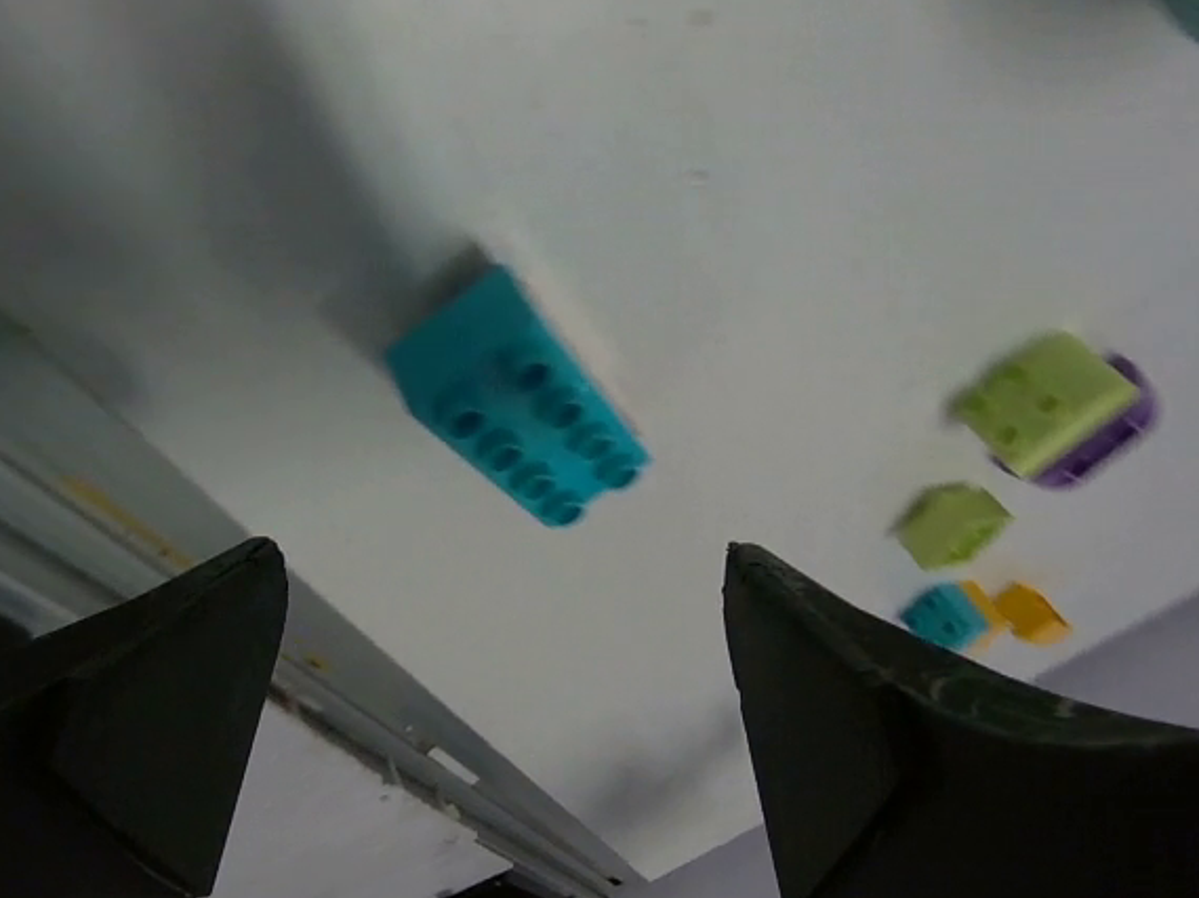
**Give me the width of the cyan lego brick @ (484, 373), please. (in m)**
0.03

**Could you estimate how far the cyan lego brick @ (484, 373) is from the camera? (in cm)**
16

